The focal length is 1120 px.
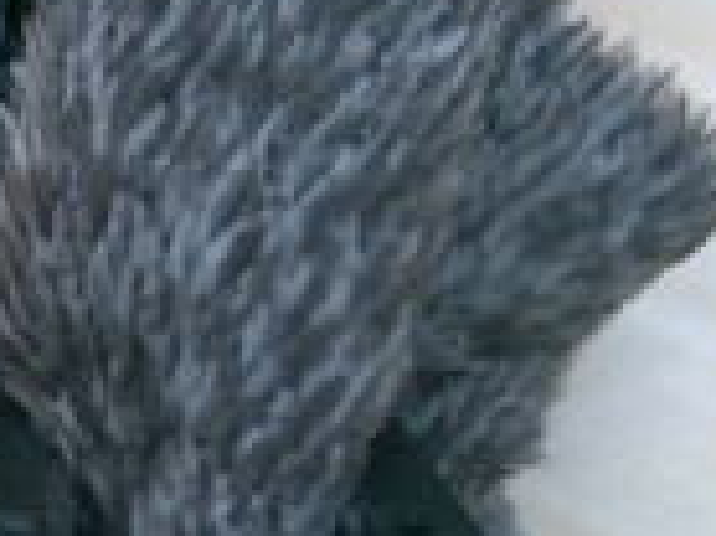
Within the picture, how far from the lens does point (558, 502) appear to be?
15.5 cm

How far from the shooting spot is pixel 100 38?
85mm

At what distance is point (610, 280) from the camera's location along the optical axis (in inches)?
4.46

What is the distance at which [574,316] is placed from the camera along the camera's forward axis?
0.376ft

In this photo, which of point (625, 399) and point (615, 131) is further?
point (625, 399)

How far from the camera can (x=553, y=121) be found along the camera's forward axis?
0.107 metres

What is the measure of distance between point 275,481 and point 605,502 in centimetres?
8.6

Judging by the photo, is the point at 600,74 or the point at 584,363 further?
the point at 584,363

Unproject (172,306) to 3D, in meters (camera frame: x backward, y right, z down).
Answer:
(-0.083, -0.014, 0.003)

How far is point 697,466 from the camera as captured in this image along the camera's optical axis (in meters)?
0.159

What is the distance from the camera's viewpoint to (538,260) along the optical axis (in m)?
0.109

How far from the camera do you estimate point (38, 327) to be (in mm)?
85

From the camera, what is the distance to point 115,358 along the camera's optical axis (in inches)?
3.26

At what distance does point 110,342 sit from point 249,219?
0.045ft

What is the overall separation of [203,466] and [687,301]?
0.101 metres

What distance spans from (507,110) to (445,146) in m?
0.020

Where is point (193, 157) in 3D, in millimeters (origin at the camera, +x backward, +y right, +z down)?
(-84, -12, -8)

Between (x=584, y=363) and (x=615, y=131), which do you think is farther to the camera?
(x=584, y=363)

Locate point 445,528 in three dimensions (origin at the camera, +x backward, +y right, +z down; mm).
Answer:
(-81, 6, 18)

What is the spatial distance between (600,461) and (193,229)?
0.295 ft

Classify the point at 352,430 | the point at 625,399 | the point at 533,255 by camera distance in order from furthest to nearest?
the point at 625,399 → the point at 533,255 → the point at 352,430

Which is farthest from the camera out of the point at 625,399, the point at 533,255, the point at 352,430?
the point at 625,399
